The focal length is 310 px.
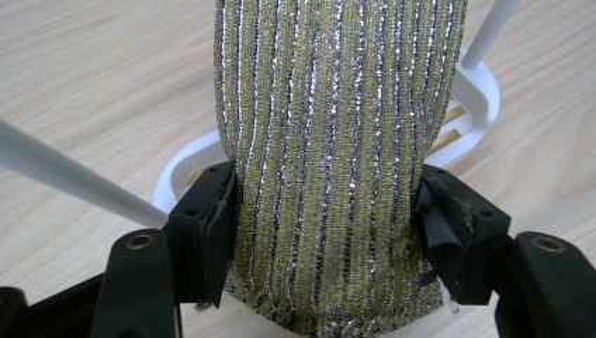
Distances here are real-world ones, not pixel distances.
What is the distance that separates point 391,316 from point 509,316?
0.091ft

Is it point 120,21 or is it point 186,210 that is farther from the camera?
point 120,21

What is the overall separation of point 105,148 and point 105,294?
0.150 metres

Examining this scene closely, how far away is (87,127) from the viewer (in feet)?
0.594

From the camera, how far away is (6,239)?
15.8cm

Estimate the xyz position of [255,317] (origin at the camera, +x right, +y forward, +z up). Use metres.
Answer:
(-0.019, 0.136, -0.066)

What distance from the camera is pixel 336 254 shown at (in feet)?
0.262

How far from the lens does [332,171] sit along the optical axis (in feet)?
0.259

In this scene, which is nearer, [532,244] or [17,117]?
[532,244]

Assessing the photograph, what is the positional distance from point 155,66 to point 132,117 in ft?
0.125

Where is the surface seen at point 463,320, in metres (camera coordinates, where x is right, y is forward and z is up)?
(0.070, 0.129, -0.064)

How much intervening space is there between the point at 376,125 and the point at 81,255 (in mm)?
158

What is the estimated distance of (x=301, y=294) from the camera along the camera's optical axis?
80 millimetres

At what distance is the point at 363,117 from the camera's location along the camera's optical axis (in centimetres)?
7.8

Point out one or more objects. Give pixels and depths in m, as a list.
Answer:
- glittery gold-and-silver striped cloth (331, 141): 0.079 m

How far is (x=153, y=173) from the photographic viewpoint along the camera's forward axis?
6.55 inches

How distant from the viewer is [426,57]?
7.8 cm

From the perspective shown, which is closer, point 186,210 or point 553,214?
point 186,210
